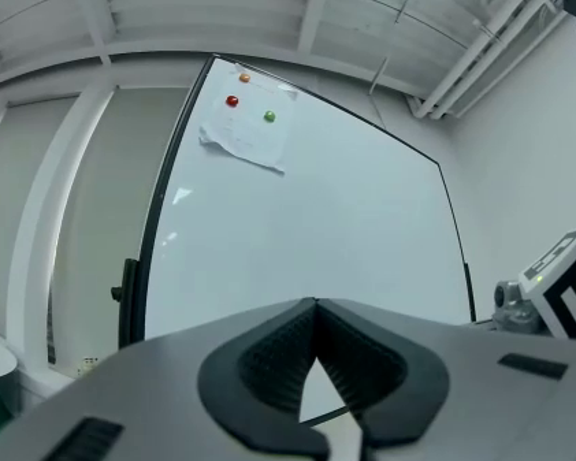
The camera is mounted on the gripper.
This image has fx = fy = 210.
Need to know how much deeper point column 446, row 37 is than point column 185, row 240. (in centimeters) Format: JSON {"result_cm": 64.1}
